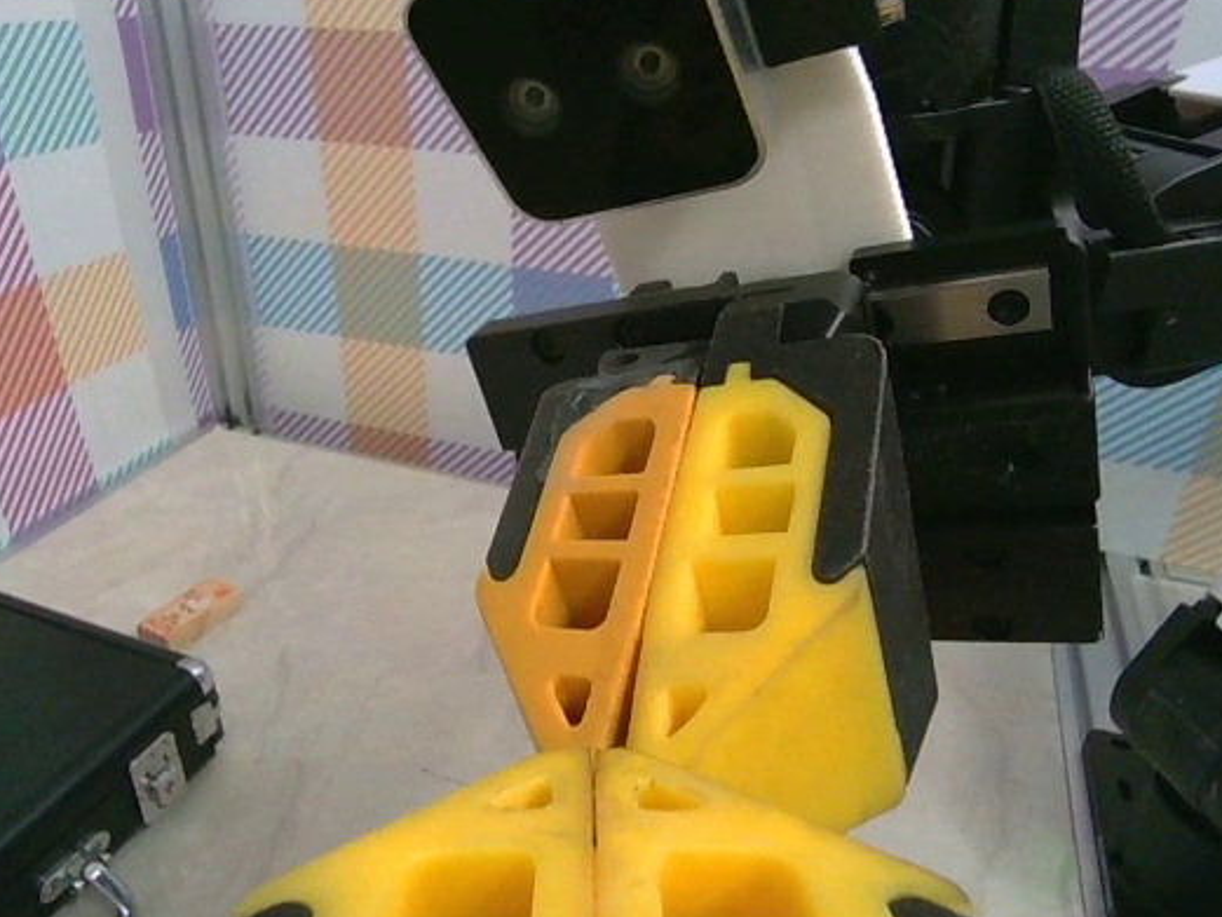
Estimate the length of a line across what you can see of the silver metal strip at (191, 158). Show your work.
Actual span ≈ 4.9 cm
Edge pixels: (166, 163), (224, 153)
Apparent span = √((224 - 166)² + (163 - 153)²) = 59 px
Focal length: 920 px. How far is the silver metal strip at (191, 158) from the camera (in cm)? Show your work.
Depth = focal length × actual span / apparent span = 920 × 4.9 / 59 = 76.4 cm
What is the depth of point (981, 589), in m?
0.153
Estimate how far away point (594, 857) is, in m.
0.069
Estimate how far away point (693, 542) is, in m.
0.112
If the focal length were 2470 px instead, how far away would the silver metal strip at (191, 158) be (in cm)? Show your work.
Depth = focal length × actual span / apparent span = 2470 × 4.9 / 59 = 205.1 cm
